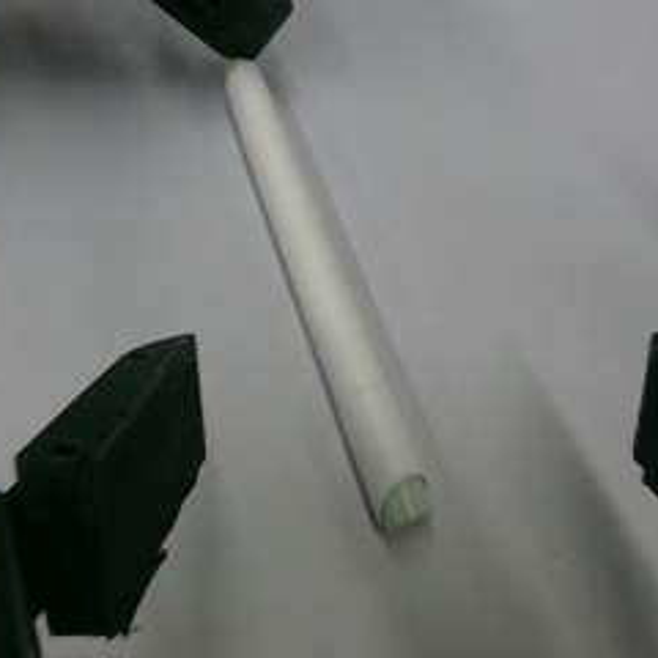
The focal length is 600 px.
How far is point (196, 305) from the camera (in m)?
0.153
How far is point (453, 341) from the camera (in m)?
0.143
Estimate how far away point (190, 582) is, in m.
0.121
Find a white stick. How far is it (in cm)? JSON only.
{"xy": [376, 431], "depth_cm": 12.8}
